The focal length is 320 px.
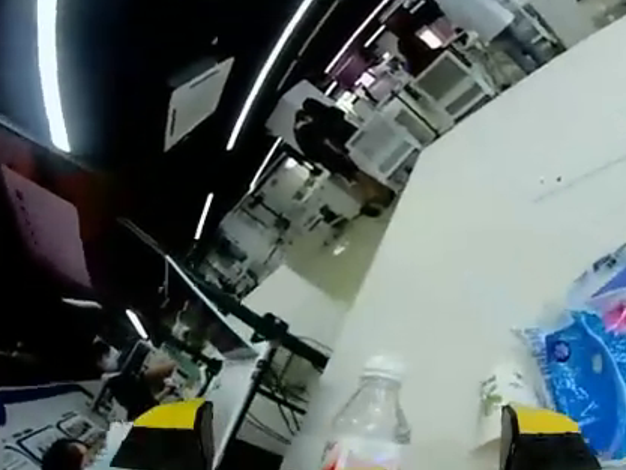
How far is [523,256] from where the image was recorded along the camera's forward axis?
351mm

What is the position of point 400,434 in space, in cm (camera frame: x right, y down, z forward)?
(5.4, 13.0, 17.1)

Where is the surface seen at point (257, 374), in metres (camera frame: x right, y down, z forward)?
(-0.104, 0.243, 0.516)

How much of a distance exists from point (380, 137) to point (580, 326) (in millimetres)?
2841

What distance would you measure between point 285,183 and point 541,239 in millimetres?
4976

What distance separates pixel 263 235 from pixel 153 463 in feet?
17.14

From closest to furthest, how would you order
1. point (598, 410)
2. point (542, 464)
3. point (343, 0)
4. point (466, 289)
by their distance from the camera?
point (542, 464)
point (598, 410)
point (466, 289)
point (343, 0)

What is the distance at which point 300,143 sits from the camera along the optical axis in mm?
3596

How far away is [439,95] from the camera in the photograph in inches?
88.79

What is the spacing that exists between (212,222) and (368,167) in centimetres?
329.3

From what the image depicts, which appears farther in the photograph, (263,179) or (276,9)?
(263,179)

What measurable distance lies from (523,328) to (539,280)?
0.270 ft

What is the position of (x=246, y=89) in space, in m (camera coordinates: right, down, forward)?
(-1.072, -2.276, 4.513)

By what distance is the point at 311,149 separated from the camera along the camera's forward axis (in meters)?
3.56

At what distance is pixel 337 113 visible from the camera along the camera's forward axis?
323.3cm

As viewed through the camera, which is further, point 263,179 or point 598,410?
point 263,179

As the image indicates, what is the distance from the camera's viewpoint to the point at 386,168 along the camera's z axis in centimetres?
284.6

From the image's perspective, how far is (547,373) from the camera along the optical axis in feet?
0.66

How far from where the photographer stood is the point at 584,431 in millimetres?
134

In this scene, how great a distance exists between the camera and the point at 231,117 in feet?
16.08

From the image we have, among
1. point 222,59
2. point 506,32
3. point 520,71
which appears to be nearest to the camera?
point 506,32

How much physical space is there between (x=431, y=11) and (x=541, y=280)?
3.23 meters

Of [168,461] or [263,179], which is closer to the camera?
[168,461]
